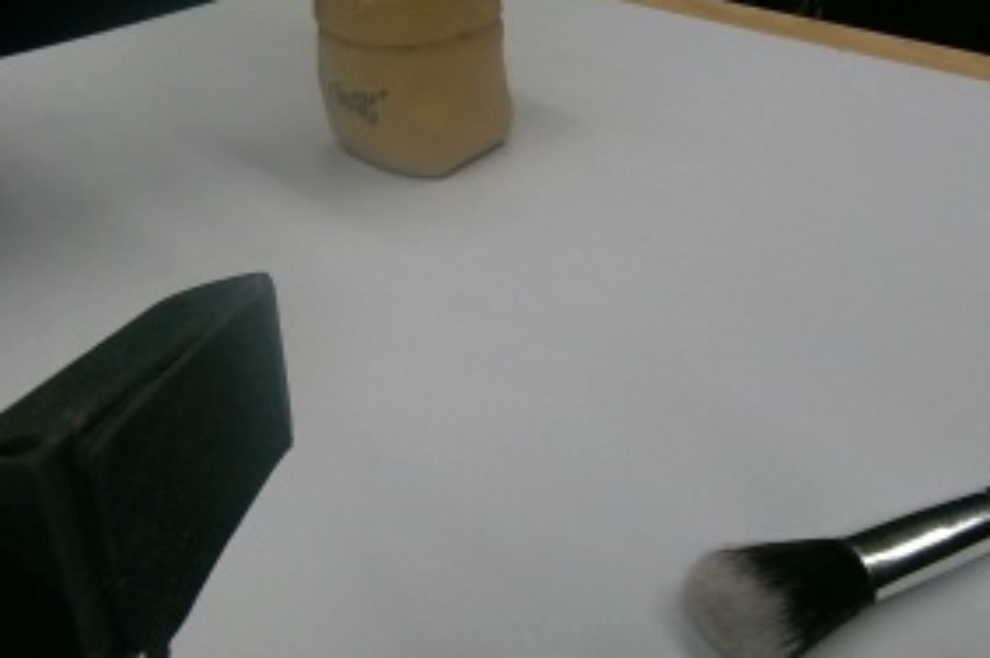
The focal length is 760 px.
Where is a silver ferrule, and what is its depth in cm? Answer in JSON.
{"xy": [914, 547], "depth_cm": 15.8}
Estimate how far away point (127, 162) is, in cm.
34.5
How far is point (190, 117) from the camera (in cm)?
38.2
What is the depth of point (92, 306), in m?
0.260
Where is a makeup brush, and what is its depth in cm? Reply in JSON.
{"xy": [774, 593], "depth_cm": 14.7}
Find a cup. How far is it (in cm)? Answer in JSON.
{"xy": [414, 89], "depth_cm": 29.8}
